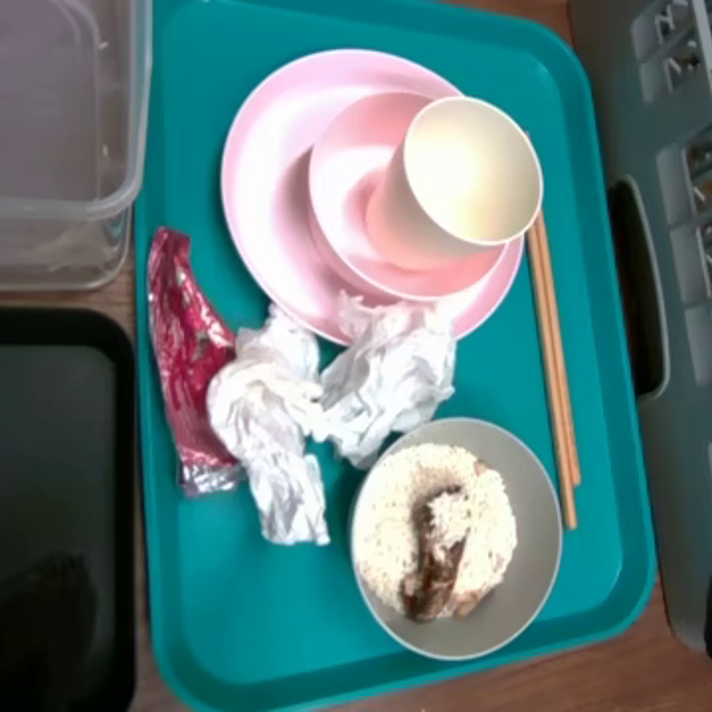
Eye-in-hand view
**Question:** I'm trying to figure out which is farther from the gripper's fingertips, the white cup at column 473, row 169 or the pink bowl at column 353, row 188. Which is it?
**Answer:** The pink bowl

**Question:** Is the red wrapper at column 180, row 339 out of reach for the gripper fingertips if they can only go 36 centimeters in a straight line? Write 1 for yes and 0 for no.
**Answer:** 0

